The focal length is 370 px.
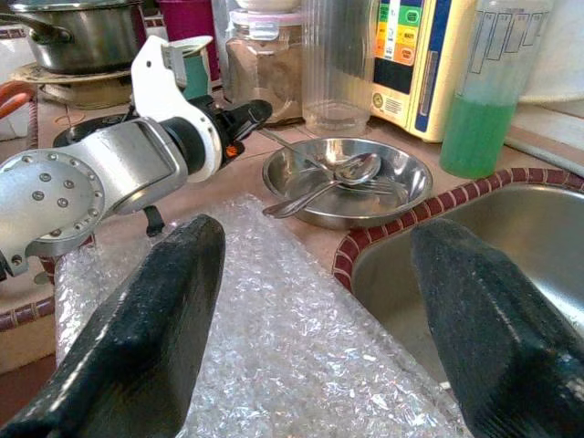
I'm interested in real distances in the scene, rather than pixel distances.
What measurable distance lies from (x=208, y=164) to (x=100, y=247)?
0.388 feet

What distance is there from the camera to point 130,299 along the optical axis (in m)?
0.063

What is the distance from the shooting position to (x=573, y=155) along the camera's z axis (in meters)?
0.442

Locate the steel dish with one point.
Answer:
[402, 196]

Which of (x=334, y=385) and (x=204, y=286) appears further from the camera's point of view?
(x=334, y=385)

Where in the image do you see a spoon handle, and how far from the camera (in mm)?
(290, 149), 406 mm

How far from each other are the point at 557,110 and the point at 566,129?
26 millimetres

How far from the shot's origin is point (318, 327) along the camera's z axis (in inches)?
8.85

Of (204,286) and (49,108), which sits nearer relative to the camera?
(204,286)

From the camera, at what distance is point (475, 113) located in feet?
1.192

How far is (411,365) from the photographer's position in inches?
8.01

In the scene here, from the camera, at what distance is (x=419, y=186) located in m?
0.345

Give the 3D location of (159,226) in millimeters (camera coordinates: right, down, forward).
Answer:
(-121, 12, 333)

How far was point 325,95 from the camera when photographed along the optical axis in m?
0.476

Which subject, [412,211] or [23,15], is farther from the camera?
[23,15]

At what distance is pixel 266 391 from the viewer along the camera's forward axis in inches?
7.57

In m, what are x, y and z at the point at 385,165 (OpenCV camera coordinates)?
(0.102, -0.052, 0.396)

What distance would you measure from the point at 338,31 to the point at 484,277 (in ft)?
1.407

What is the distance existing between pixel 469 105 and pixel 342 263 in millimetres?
211
